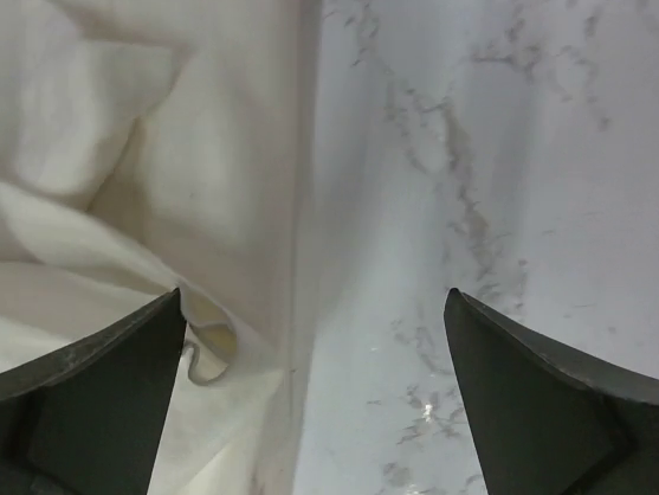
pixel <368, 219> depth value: 18.5 cm
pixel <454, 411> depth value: 20.0 cm
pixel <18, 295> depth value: 16.9 cm
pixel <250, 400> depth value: 16.9 cm
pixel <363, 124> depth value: 17.6 cm
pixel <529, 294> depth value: 18.2 cm
